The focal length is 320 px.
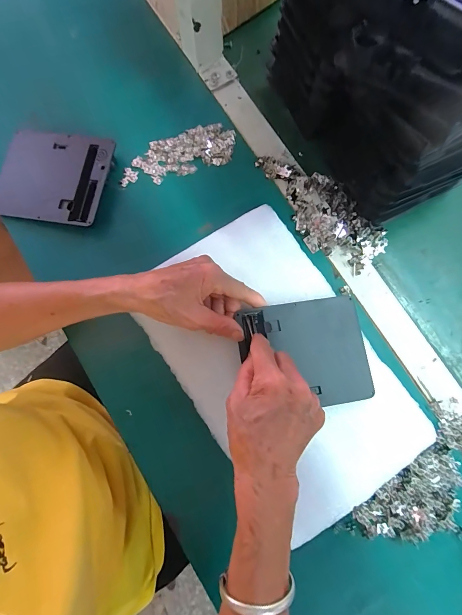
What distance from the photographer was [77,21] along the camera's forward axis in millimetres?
428

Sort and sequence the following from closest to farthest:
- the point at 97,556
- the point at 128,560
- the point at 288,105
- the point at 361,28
the point at 361,28, the point at 97,556, the point at 128,560, the point at 288,105

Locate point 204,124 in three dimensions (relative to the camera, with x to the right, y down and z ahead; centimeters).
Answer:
(-3.3, -22.9, 39.4)

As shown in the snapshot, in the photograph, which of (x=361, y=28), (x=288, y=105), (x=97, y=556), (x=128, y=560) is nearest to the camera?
(x=361, y=28)

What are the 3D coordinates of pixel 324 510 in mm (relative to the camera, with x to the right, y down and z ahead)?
(93, 203, 316)

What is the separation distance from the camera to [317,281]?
14.24 inches

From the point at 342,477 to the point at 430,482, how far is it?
87 mm

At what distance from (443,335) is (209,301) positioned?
0.270 metres

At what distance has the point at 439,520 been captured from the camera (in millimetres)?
315

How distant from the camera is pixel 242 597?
0.224m

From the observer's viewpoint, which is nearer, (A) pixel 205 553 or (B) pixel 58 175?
(A) pixel 205 553

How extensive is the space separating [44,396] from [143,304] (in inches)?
10.02

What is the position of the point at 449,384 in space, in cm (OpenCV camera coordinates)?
(24.0, 8.5, 34.6)

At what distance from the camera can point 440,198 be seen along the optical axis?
1.280 feet

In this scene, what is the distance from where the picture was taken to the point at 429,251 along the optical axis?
1.269ft

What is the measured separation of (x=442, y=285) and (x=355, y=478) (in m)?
0.244

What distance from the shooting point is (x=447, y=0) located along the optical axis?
19.0cm

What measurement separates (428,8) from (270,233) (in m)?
0.208

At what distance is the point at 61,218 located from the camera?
35.9 centimetres

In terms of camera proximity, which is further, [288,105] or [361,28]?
[288,105]

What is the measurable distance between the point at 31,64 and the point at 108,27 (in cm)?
11.6

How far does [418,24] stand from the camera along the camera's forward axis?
0.667ft

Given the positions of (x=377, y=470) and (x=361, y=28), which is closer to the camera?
(x=361, y=28)
